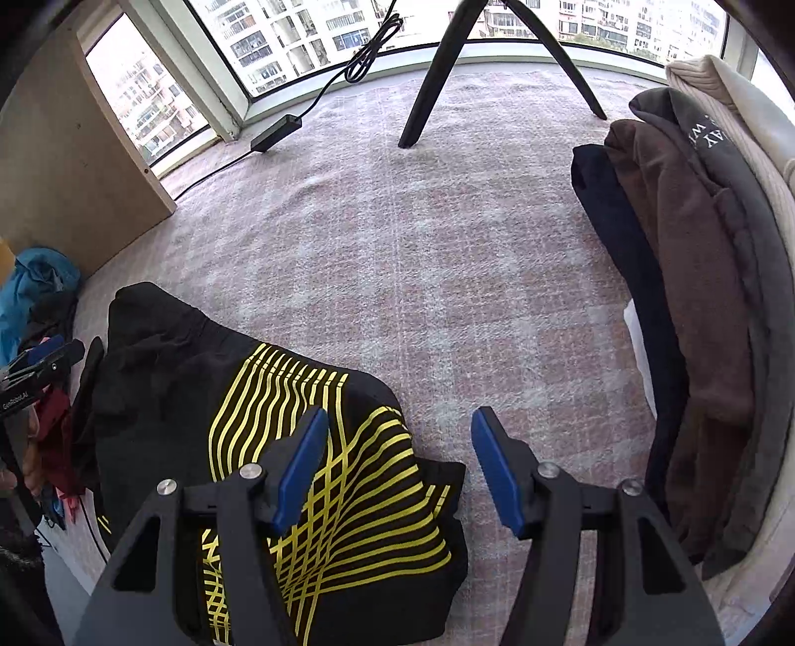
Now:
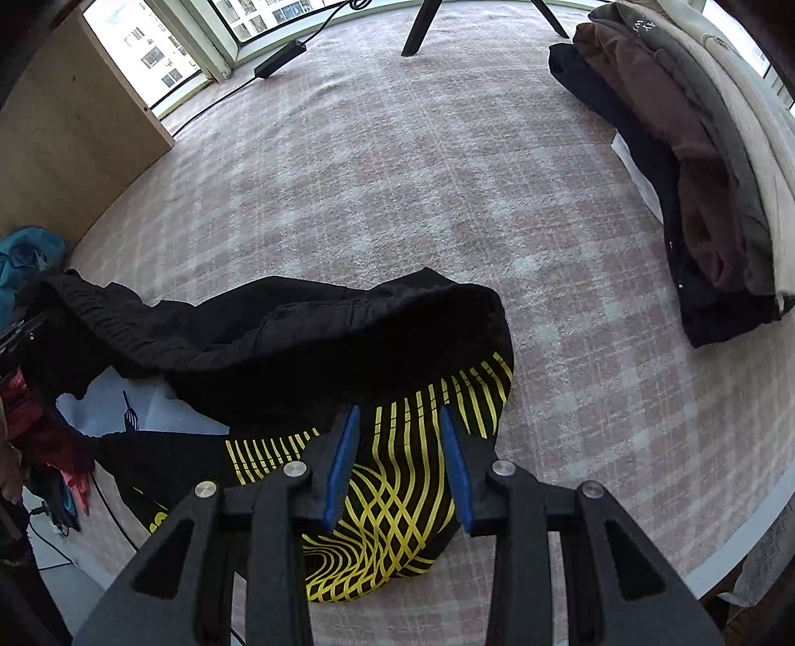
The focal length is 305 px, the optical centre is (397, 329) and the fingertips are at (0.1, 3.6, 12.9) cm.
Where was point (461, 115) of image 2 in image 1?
[440, 255]
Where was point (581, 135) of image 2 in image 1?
[589, 291]
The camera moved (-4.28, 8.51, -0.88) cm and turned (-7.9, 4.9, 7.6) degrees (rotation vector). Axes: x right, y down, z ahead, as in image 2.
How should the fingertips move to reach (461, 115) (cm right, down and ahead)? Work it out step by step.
In image 1: (440, 255)
Lens distortion: too large to triangulate
Depth ~ 17.5 cm
Right of the camera ~ 4.6 cm
Down from the camera ~ -15.3 cm
From the fingertips = (right, down, depth) - fingertips = (4.6, -15.3, 17.5) - (0.1, 3.6, 12.9) = (4.5, -18.9, 4.6) cm
Between the fingers? no
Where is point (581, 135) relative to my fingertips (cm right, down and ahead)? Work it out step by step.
In image 1: (589, 291)
Lens distortion: too large to triangulate
Depth ~ 15.6 cm
Right of the camera ~ 13.2 cm
Down from the camera ~ -13.9 cm
From the fingertips = (right, down, depth) - fingertips = (13.2, -13.9, 15.6) - (0.1, 3.6, 12.9) = (13.1, -17.5, 2.7) cm
Between the fingers? no
